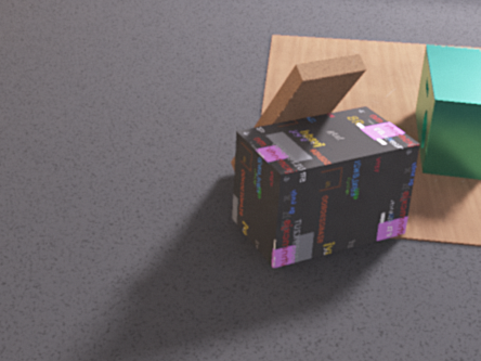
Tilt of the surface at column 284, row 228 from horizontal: 90°
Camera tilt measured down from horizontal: 31°
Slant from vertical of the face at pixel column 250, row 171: 0°
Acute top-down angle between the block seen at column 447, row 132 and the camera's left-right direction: 82°
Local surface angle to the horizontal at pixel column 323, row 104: 54°
